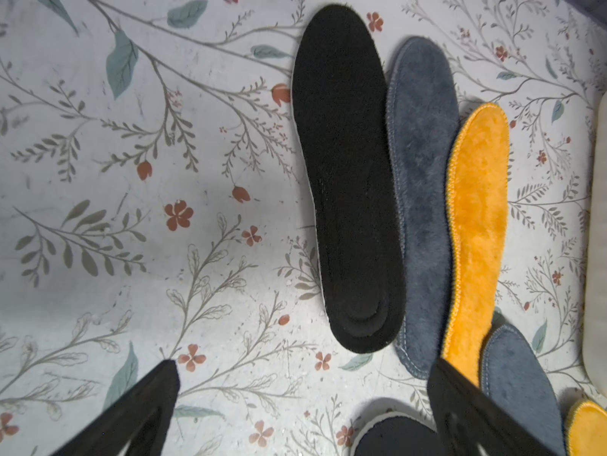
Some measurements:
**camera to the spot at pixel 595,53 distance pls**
I'd estimate 31.1 centimetres.

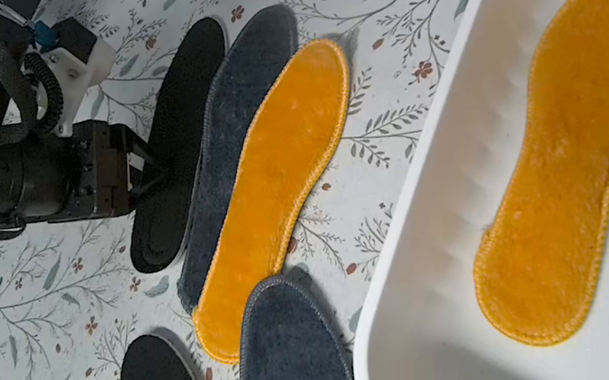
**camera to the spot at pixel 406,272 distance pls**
I'd estimate 28.3 centimetres.

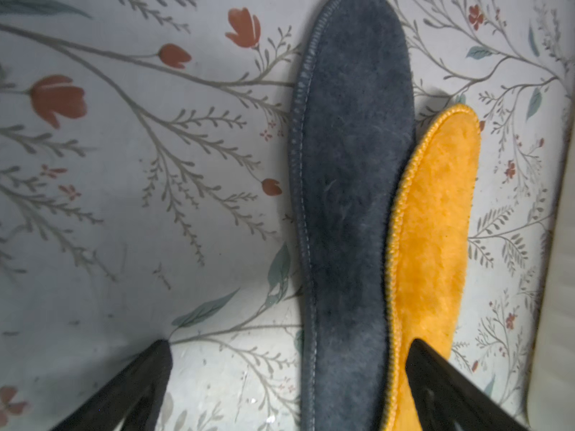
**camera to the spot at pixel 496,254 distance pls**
I'd estimate 18.5 centimetres.

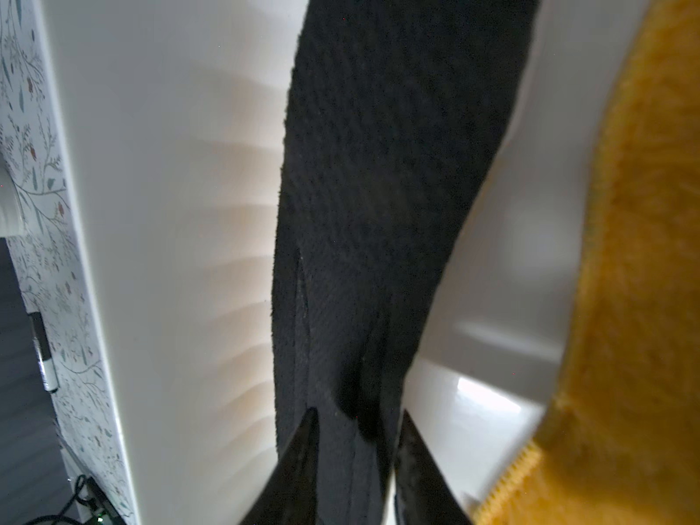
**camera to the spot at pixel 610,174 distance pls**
I'd estimate 6.1 centimetres.

